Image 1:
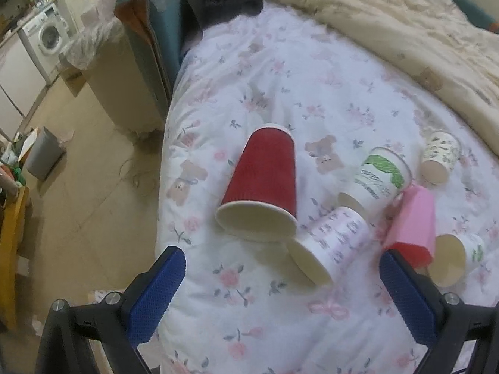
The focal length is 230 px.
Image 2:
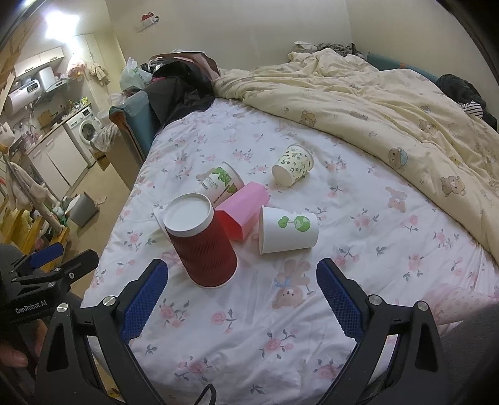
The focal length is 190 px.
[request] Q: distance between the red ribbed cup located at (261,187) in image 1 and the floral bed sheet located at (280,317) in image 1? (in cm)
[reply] 14.2 cm.
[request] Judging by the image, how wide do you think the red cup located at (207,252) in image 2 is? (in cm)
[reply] 6.4 cm.
